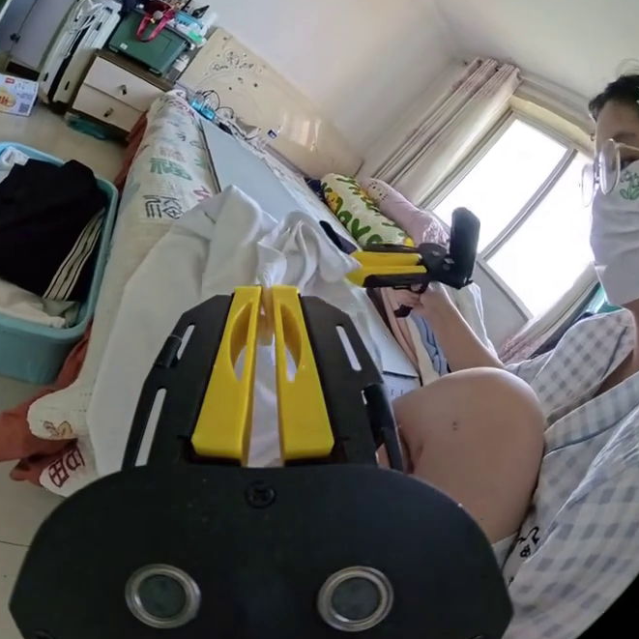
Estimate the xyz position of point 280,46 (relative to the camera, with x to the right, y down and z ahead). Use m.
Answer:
(-0.224, -2.501, 1.683)

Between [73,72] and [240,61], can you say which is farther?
[240,61]

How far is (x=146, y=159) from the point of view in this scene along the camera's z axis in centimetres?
52.9

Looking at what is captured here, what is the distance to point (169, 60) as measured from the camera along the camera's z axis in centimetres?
120.0

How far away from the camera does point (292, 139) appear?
246.8 cm

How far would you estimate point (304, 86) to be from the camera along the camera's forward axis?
82.47 inches

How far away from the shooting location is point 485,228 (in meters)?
2.393

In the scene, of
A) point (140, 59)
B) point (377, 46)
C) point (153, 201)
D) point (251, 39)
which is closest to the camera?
point (153, 201)

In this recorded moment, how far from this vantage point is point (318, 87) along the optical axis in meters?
2.159

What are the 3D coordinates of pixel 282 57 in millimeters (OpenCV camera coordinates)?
(-220, -2437, 1774)

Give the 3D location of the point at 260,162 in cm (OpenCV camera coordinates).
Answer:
(-34.4, -97.9, 148.9)

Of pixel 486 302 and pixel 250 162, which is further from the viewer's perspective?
pixel 486 302

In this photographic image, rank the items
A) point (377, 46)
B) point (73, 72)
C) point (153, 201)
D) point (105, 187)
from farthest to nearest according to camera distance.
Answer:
point (377, 46) → point (73, 72) → point (105, 187) → point (153, 201)

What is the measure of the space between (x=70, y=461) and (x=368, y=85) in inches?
142.01

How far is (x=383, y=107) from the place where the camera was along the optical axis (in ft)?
8.572

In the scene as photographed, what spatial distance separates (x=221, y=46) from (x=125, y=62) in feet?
3.021

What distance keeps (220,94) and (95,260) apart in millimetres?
2299

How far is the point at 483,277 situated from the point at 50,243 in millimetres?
2744

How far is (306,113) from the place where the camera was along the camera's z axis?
7.627 ft

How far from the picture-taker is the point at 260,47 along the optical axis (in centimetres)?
161.9

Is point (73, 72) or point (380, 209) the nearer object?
point (73, 72)

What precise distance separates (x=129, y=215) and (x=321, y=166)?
3.006 metres

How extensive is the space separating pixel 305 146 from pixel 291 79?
75.5 centimetres
